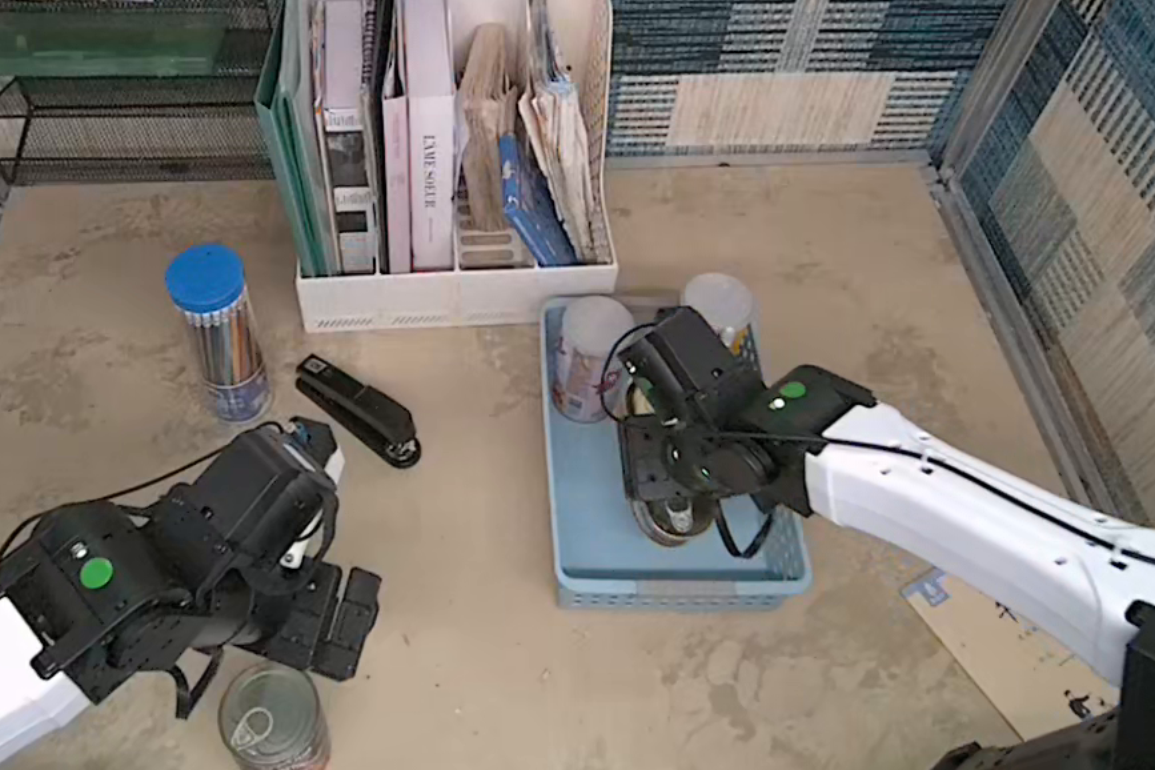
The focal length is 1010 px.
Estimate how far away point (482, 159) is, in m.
1.067
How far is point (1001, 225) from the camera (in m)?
1.185
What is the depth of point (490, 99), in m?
1.018
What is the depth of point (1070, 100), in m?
1.048
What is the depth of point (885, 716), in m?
0.834
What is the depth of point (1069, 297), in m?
1.062
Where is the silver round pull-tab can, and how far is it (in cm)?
(271, 717), 73.5 cm
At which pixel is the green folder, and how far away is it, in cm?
(288, 92), 84.7 cm
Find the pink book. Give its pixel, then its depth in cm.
(422, 199), 101.3 cm
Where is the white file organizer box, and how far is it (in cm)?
(458, 128), 95.7 cm
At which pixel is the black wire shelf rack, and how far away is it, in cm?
(109, 73), 97.0 cm
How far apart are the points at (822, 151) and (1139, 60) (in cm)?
37.3
